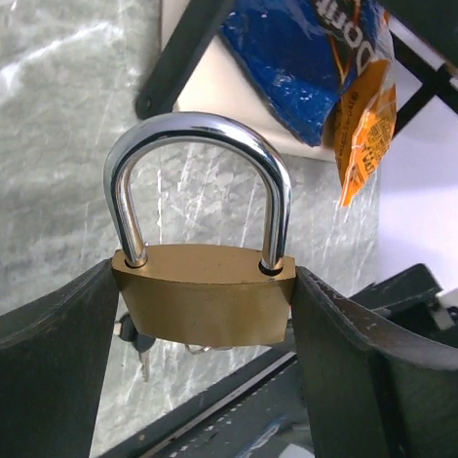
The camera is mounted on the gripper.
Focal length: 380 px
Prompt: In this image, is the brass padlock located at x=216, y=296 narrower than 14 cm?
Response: Yep

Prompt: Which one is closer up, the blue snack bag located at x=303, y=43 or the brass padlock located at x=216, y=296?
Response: brass padlock

